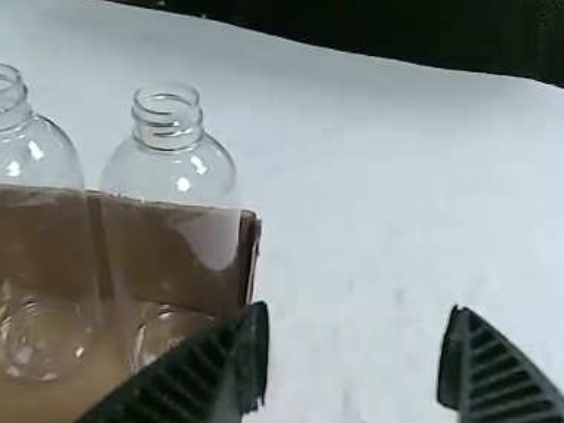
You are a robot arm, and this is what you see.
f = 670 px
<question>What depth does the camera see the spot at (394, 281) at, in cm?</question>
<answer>28.9</answer>
